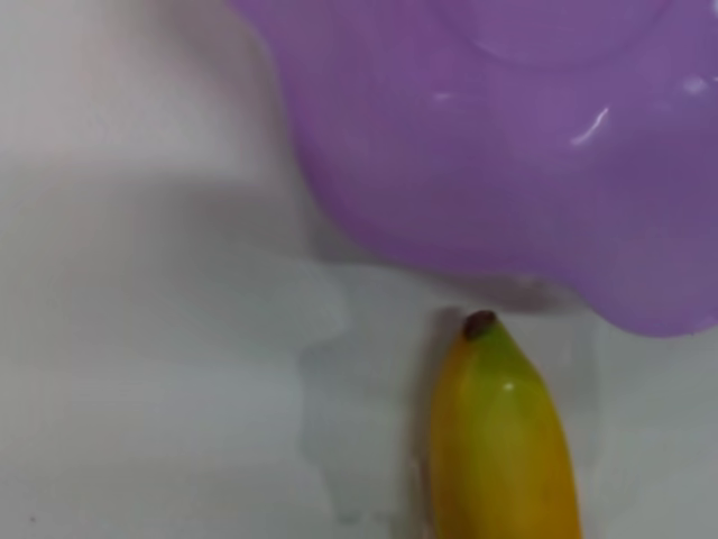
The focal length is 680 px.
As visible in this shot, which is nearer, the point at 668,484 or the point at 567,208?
the point at 567,208

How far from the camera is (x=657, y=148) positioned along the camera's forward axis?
0.201 metres

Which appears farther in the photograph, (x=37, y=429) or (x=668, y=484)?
(x=668, y=484)

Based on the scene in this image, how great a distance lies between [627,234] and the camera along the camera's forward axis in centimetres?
18.1

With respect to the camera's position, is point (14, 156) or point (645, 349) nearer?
point (14, 156)

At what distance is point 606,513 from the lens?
0.227m

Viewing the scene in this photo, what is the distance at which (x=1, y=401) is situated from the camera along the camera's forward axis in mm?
182

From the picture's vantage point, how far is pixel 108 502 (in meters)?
0.190

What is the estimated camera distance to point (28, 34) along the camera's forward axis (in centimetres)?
17.8

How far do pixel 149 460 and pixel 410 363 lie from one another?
8.0cm

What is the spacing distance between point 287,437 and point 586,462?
3.90 inches

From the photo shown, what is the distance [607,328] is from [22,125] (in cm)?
18.3

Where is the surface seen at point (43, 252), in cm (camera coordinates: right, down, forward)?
(-8.6, -0.5, 18.2)

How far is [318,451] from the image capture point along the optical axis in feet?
0.665

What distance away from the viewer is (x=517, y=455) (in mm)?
177

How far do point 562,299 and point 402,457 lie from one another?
7.2 centimetres

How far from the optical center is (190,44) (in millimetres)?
186

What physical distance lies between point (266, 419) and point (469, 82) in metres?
0.115

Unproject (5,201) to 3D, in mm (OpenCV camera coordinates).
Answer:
(-94, -18, 179)

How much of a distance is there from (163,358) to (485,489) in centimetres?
9.4

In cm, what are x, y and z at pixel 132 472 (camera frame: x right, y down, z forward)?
(-6.5, 5.6, 19.1)
